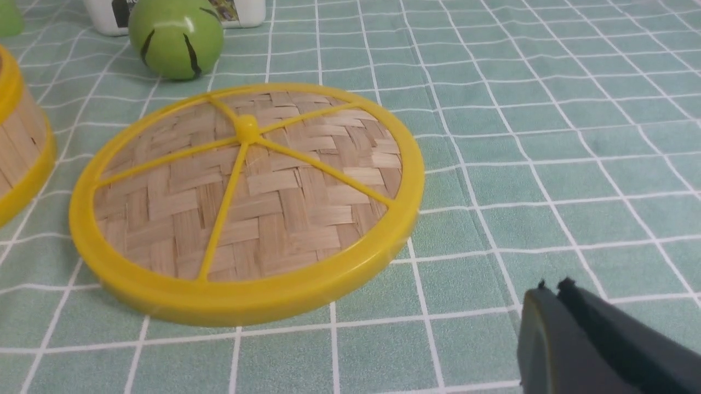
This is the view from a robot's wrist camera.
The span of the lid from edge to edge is 20.1 cm.
